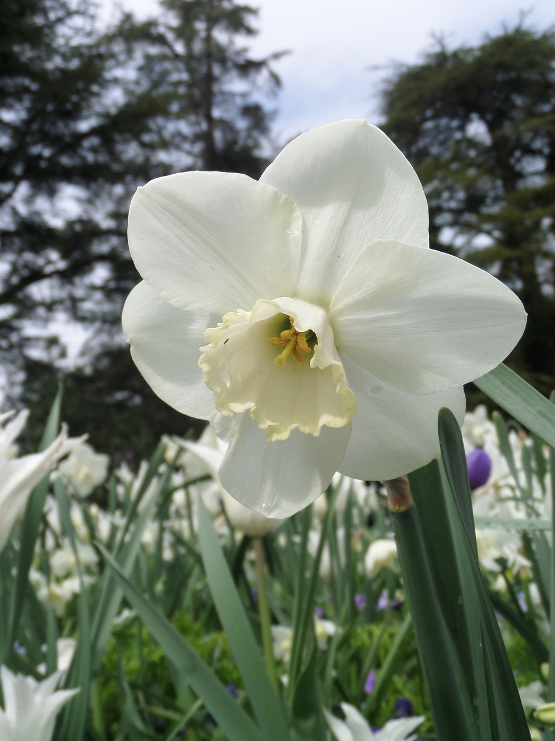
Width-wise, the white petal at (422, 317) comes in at 3.8 centimetres.
